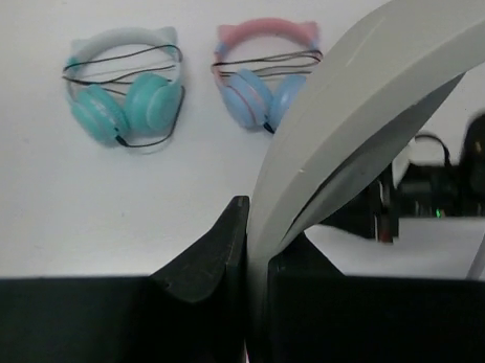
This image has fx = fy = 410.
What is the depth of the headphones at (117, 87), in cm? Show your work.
Real size: about 17.4 cm
Edge pixels: (67, 91), (182, 84)
Size in the image = sqrt((182 - 67)^2 + (91 - 84)^2) = 115 px
Depth = focal length * real size / size in the image = 410 * 17.4 / 115 = 62.0 cm
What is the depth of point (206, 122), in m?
0.650
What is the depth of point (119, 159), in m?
0.619
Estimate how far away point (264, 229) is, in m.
0.090
